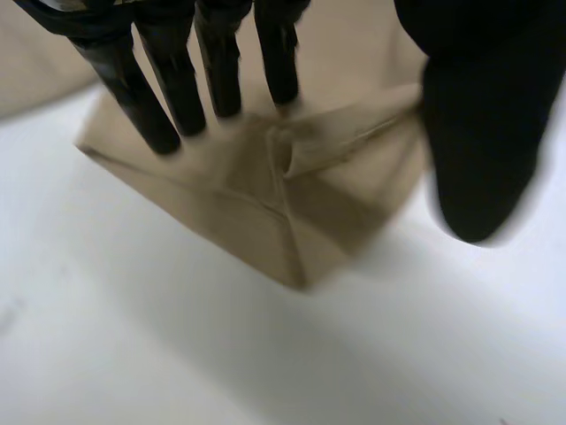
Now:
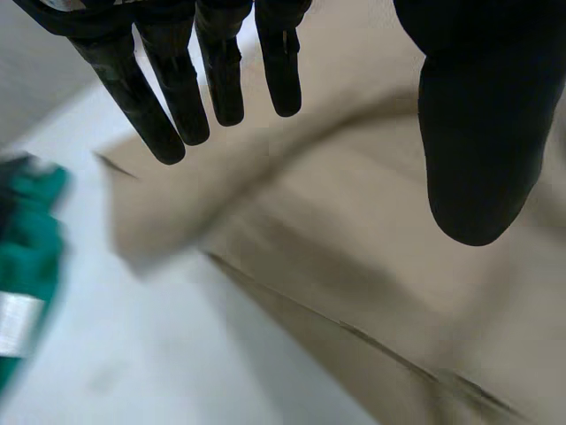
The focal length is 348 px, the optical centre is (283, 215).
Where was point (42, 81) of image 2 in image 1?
out of view
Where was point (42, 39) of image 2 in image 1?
out of view
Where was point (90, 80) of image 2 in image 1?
out of view
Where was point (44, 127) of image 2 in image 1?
out of view
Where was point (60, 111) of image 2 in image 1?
out of view
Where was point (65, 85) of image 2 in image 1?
out of view
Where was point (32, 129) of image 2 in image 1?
out of view
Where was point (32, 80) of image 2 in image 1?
out of view
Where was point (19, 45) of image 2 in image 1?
out of view
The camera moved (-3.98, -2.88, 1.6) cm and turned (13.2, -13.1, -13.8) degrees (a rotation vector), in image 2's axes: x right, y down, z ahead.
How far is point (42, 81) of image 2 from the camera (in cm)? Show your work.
Same point in image 1: out of view, so can't triangulate
Estimated depth ≈ 59.6 cm
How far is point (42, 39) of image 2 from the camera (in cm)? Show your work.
Same point in image 1: out of view, so can't triangulate
Estimated depth ≈ 57.2 cm
